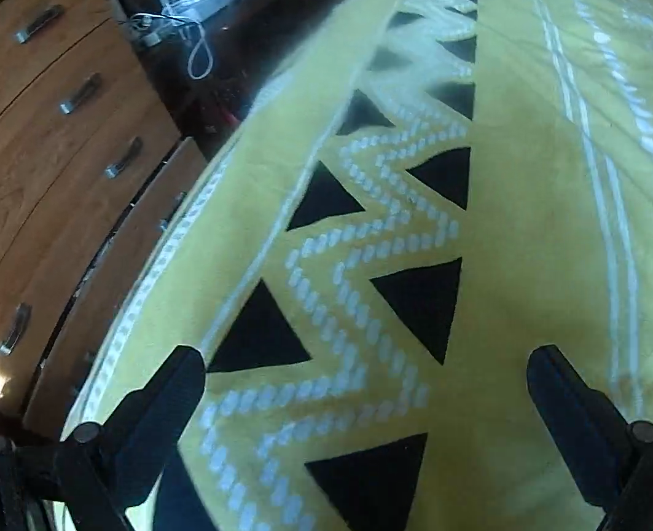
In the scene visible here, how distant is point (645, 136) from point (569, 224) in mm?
92

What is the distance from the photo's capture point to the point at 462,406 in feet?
0.349

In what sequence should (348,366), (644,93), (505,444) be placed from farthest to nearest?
(644,93), (348,366), (505,444)

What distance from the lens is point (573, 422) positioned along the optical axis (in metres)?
0.066

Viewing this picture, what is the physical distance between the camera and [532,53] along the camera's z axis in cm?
19.8

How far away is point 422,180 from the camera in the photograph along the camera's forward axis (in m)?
0.160

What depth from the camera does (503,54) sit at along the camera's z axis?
0.670 feet

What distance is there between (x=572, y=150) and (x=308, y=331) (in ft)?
0.494

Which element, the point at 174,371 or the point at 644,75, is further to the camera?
the point at 644,75

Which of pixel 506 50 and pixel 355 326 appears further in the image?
pixel 506 50

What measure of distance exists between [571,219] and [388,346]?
9.2 cm

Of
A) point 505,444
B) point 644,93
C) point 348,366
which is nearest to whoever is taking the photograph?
point 505,444

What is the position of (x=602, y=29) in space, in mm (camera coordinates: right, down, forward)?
(233, -203, 210)

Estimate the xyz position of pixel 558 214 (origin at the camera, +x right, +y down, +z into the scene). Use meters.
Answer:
(0.095, -0.021, 0.133)

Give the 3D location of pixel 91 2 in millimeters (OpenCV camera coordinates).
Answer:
(-561, -584, 576)

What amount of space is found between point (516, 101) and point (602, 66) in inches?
3.84

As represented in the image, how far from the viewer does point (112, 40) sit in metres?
0.667

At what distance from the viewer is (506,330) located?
0.372 feet

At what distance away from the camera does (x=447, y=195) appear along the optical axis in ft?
0.497

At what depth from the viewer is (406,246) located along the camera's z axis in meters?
0.141

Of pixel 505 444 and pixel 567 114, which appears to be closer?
pixel 505 444

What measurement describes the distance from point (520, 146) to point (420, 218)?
69 millimetres

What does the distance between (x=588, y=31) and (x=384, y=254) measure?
0.279 metres
